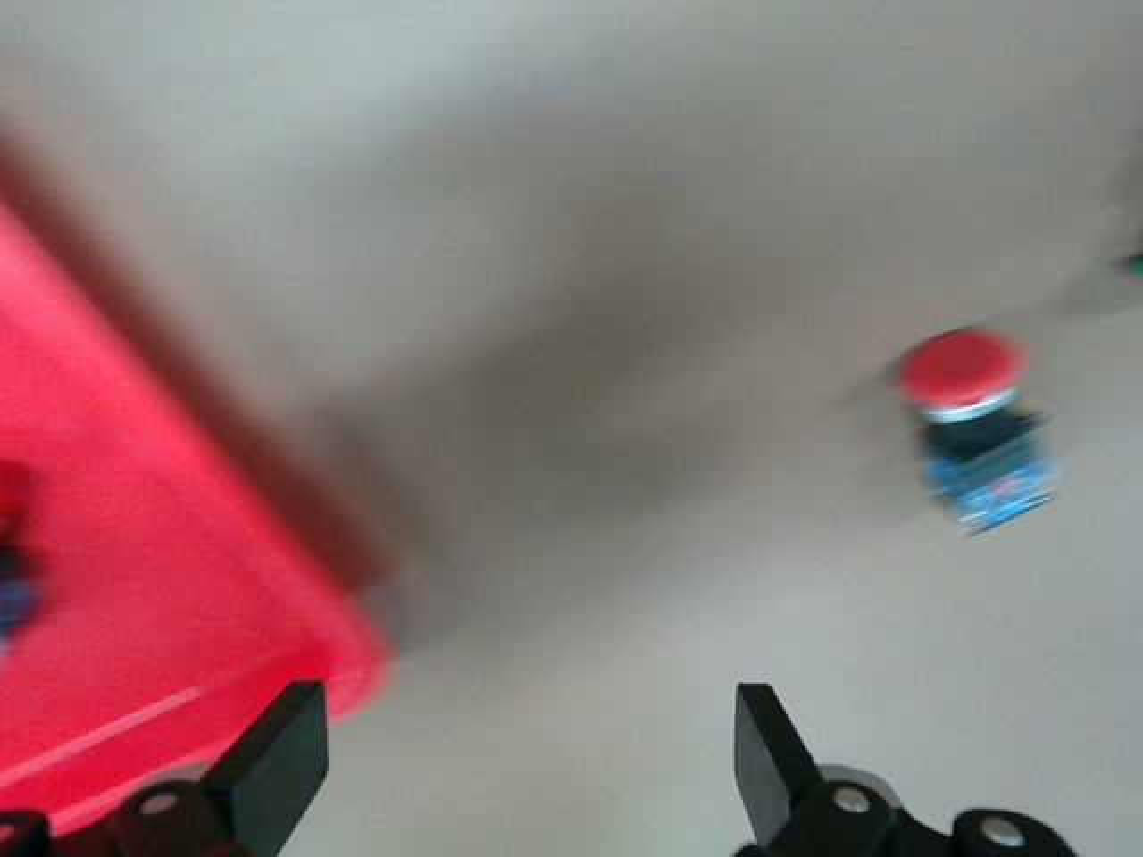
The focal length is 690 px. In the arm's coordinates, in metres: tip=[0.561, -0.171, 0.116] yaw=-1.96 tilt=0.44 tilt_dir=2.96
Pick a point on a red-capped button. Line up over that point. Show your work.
Red-capped button: at (961, 366)
Going straight down, the gripper lands at: (518, 441)
Error right in the image ≈ 0.164 m
Error up in the image ≈ 0.030 m
Image right, in the arm's axes = (cos(yaw), sin(yaw)) = (cos(-1.96), sin(-1.96)) = (-0.379, -0.925)
Image up, in the arm's axes = (-sin(yaw), cos(yaw)) = (0.925, -0.379)
Move = error right · image right + error up · image up = 0.164 · (-0.379, -0.925) + 0.030 · (0.925, -0.379) = (-0.034, -0.163) m
New position = tip + move = (0.561, -0.171) + (-0.034, -0.163) = (0.527, -0.334) m
Length of the move = √((-0.034)² + (-0.163)²) = 0.167 m
Lined up already (within 0.02 m)? 0.167 ≥ 0.02, so no
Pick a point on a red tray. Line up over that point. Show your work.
Red tray: at (184, 606)
Going straight down, the gripper lands at: (518, 441)
Error right in the image ≈ -0.143 m
Error up in the image ≈ -0.067 m
Image right, in the arm's axes = (cos(yaw), sin(yaw)) = (cos(-1.96), sin(-1.96)) = (-0.379, -0.925)
Image up, in the arm's axes = (-sin(yaw), cos(yaw)) = (0.925, -0.379)
Move = error right · image right + error up · image up = -0.143 · (-0.379, -0.925) + (-0.067) · (0.925, -0.379) = (-0.008, 0.158) m
New position = tip + move = (0.561, -0.171) + (-0.008, 0.158) = (0.553, -0.013) m
Length of the move = √((-0.008)² + 0.158²) = 0.158 m
Lined up already (within 0.02 m)? 0.158 ≥ 0.02, so no
